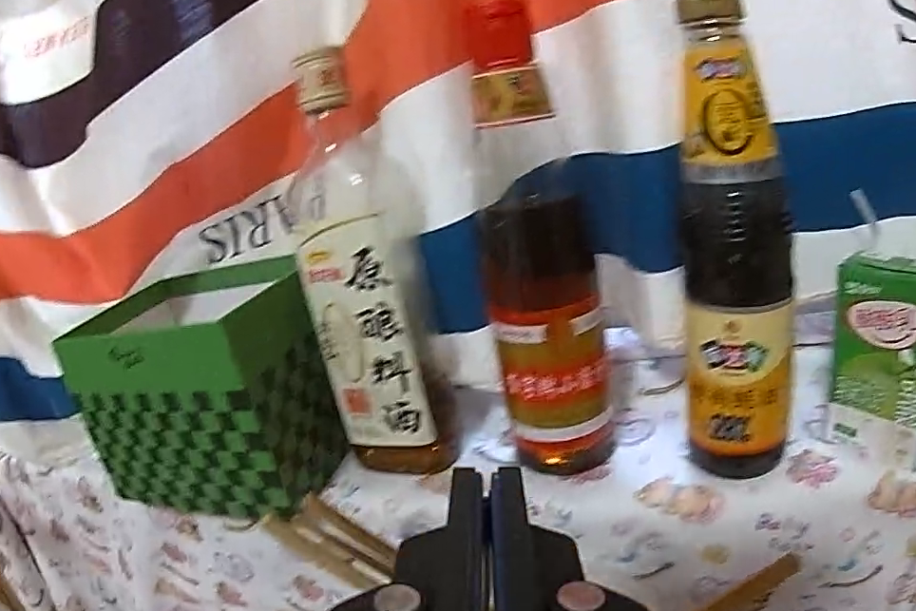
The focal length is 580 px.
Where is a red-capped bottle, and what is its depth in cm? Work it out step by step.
Position in the image: (537, 255)
Edge pixels: (481, 245), (586, 229)
Apparent span = sqrt((586 - 481)^2 + (245 - 229)^2) = 106 px
Physical span: about 5.5 cm
Depth = focal length * physical span / apparent span = 580 * 5.5 / 106 = 30.1 cm
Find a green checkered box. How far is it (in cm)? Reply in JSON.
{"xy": [200, 383], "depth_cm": 29.3}
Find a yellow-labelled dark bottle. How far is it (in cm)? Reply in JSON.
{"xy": [737, 229], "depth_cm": 24.2}
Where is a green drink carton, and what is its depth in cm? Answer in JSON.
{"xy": [896, 306], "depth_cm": 23.9}
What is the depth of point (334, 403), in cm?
37.1
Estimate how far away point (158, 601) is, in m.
0.434
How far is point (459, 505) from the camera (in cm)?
10.7
